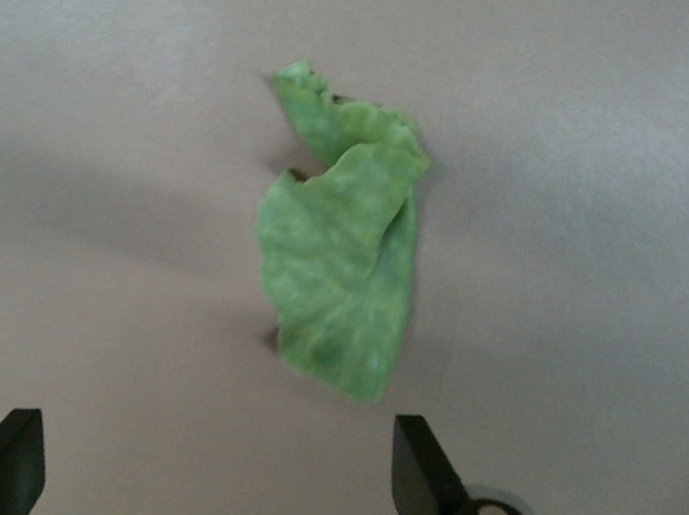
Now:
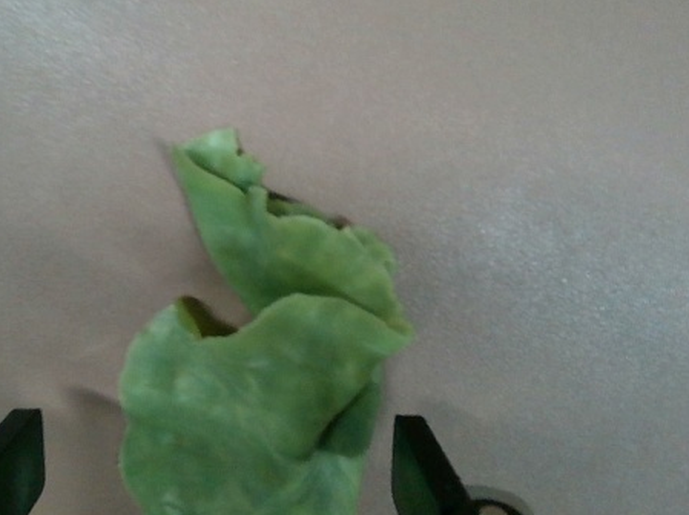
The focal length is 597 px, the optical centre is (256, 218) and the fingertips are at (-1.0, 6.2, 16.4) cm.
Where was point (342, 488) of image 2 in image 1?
[401, 267]
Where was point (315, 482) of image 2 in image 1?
[383, 266]
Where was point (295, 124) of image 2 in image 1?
[344, 51]
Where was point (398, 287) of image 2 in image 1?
[420, 143]
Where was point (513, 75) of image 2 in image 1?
out of view
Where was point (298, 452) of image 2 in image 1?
[370, 247]
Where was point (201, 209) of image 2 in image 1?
[293, 111]
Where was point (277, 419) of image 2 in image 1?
[355, 225]
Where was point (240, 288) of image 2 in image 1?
[322, 157]
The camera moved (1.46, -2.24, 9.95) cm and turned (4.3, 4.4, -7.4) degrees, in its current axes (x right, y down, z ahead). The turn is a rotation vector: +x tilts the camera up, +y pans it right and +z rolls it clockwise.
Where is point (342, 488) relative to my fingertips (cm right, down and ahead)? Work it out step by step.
In image 1: (401, 267)
Lens distortion: small
Corrected for the turn = (401, 267) rotated by (-4.3, -4.4, 7.4) degrees = (344, 327)
Shift in y = 327 − 488 = -161 px
Pixels from centre = 327 − 218 = 109 px
Depth = (focal length × move down − pixels from centre × move ahead) / shift = (597 × (-2.24) − 109 × 9.95) / (-161) = (-1337.28 − 1084.55) / (-161) = -2421.83 / (-161) = 15.0 cm
Right of the camera = (x − centre x) × depth / focal length = (342 − 256) × 15.0 / 597 = 2.2 cm
Down from the camera = (y − centre y) × depth / focal length = (488 − 218) × 15.0 / 597 = 6.8 cm
Offset = (right, down, depth) − fingertips = (2.2, 6.8, 15.0) − (-1.0, 6.2, 16.4) = (3.2, 0.6, -1.4) cm
Would the fingertips close on that exact spot? maybe
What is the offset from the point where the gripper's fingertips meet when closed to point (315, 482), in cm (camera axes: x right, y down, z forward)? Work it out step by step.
In image 1: (383, 266)
Lens distortion: small
Corrected for the turn = (383, 266) rotated by (-4.3, -4.4, 7.4) degrees = (327, 323)
Shift in y = 323 − 482 = -159 px
Pixels from centre = 323 − 218 = 105 px
Depth = (focal length × move down − pixels from centre × move ahead) / shift = (597 × (-2.24) − 105 × 9.95) / (-159) = (-1337.28 − 1044.75) / (-159) = -2382.03 / (-159) = 15.0 cm
Right of the camera = (x − centre x) × depth / focal length = (315 − 256) × 15.0 / 597 = 1.5 cm
Down from the camera = (y − centre y) × depth / focal length = (482 − 218) × 15.0 / 597 = 6.6 cm
Offset = (right, down, depth) − fingertips = (1.5, 6.6, 15.0) − (-1.0, 6.2, 16.4) = (2.5, 0.4, -1.4) cm
Would the fingertips close on that exact spot? maybe
